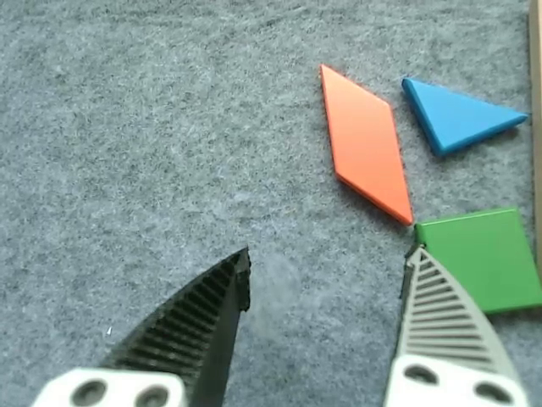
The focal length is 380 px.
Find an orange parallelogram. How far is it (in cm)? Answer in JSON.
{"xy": [366, 144], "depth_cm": 14.8}
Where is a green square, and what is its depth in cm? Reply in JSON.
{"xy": [483, 259], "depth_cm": 13.2}
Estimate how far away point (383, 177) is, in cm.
14.4
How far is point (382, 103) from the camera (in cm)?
15.1
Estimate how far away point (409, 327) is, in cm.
8.6
